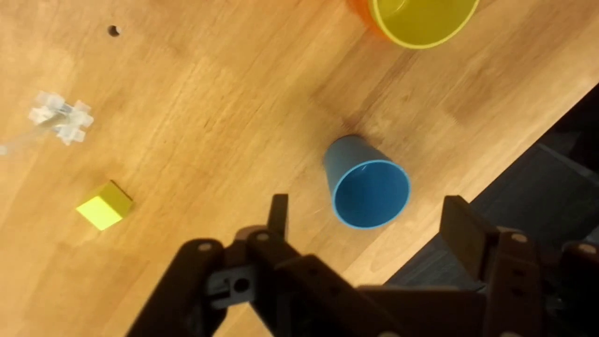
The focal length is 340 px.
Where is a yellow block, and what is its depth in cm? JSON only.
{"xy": [105, 206], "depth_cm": 34.7}
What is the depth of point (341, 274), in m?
0.491
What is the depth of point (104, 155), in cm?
35.1
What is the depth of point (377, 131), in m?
0.387
